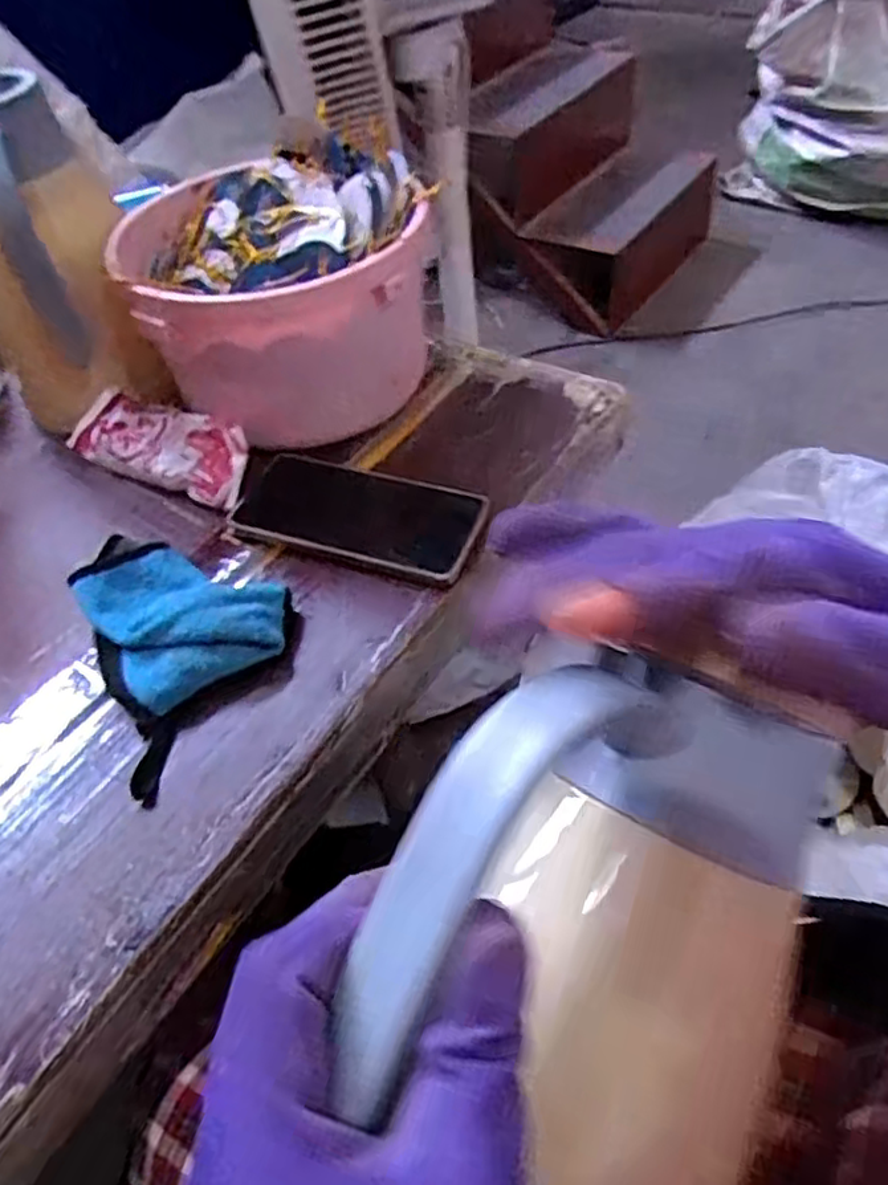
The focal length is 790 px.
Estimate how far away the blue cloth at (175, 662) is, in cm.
46.9
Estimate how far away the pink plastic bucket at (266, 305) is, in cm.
60.2
